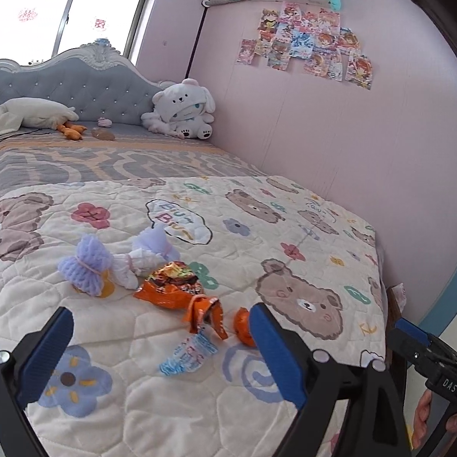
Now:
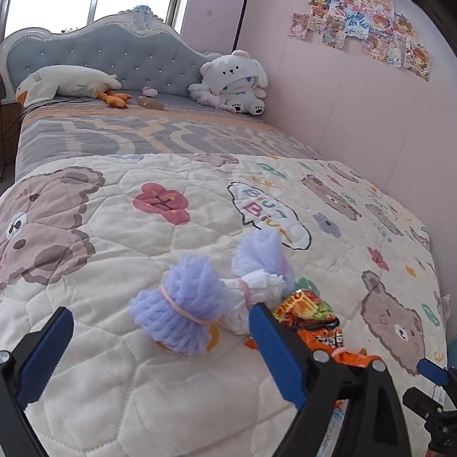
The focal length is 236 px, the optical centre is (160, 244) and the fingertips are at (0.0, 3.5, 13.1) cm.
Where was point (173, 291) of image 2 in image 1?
[77, 253]
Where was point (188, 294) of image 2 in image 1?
[84, 253]
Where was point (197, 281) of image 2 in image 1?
[88, 245]
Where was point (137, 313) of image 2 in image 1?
[61, 267]
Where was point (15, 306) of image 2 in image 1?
out of view
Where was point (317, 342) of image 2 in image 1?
[179, 291]
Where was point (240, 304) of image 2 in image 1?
[125, 268]
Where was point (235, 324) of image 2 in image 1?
[123, 280]
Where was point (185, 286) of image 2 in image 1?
[82, 248]
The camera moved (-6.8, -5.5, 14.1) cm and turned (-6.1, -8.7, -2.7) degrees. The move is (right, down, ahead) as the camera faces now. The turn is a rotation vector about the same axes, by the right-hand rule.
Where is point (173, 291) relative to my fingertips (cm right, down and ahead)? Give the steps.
Match in image 1: (77, 253)
Lens distortion: small
Without the rotation = (77, 253) rotated by (6.1, 8.7, 2.7) degrees = (116, 225)
Parallax in y = 225 - 291 = -66 px
Pixels from centre = 225 - 244 = -19 px
Depth = (focal length * move down - pixels from centre * move ahead) / parallax = (236 * (-5.5) - (-19) * 14.1) / (-66) = (-1298 - (-267.9)) / (-66) = -1030.1 / (-66) = 15.6 cm
Right of the camera = (x - centre x) * depth / focal length = (173 - 160) * 15.6 / 236 = 0.9 cm
Down from the camera = (y - centre y) * depth / focal length = (291 - 244) * 15.6 / 236 = 3.1 cm
Offset = (right, down, depth) - fingertips = (0.9, 3.1, 15.6) - (0.0, 3.5, 13.1) = (0.9, -0.4, 2.5) cm
Between the fingers? no
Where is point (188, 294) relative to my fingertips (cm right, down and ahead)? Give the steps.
Match in image 1: (84, 253)
Lens distortion: small
Without the rotation = (84, 253) rotated by (6.1, 8.7, 2.7) degrees = (122, 225)
Parallax in y = 225 - 294 = -69 px
Pixels from centre = 225 - 244 = -19 px
Depth = (focal length * move down - pixels from centre * move ahead) / parallax = (236 * (-5.5) - (-19) * 14.1) / (-69) = (-1298 - (-267.9)) / (-69) = -1030.1 / (-69) = 14.9 cm
Right of the camera = (x - centre x) * depth / focal length = (188 - 160) * 14.9 / 236 = 1.8 cm
Down from the camera = (y - centre y) * depth / focal length = (294 - 244) * 14.9 / 236 = 3.2 cm
Offset = (right, down, depth) - fingertips = (1.8, 3.2, 14.9) - (0.0, 3.5, 13.1) = (1.8, -0.3, 1.8) cm
Between the fingers? no
